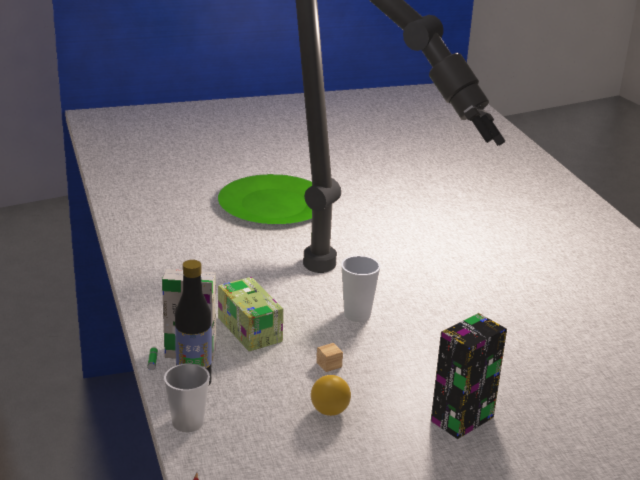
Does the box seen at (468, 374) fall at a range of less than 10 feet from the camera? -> yes
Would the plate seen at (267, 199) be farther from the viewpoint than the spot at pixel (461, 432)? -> yes
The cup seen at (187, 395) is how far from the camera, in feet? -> Somewhere near 5.4 feet.
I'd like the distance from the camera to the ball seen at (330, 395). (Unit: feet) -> That's 5.6 feet.
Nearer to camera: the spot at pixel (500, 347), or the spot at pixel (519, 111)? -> It's the spot at pixel (500, 347).
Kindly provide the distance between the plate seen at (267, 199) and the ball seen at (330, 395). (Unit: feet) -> Roughly 2.7 feet in a straight line.
